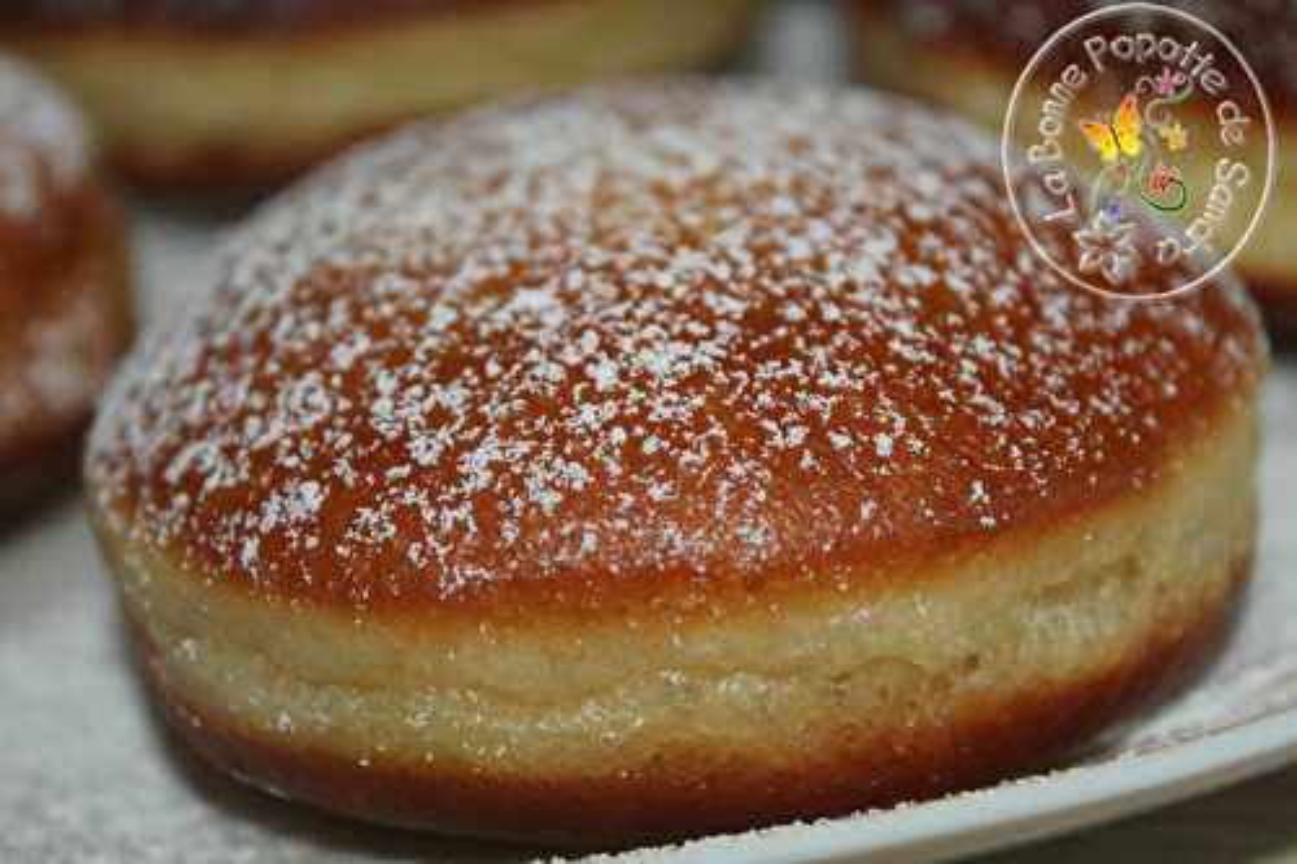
**Question:** From the camera's point of view, is the doughnut near (667, 476) more than 32 centimeters away? (Y/N)
**Answer:** N

**Question:** How far apart are the doughnut near (667, 476) and the spot at (779, 203) in real space, point to point?
**Answer:** Around 3.4 centimeters

**Question:** How far from the camera would you say the spot at (828, 237) is?
**Answer:** Around 22.9 centimeters

**Question:** How far does the camera sit from the spot at (997, 408)?
**Answer:** Around 21.6 centimeters

**Question:** The spot at (1072, 214) — depth?
**Answer:** Around 24.2 centimeters

**Question:** Straight-line distance, the spot at (1072, 214) to the spot at (997, 408)?
**Answer:** Around 3.3 centimeters

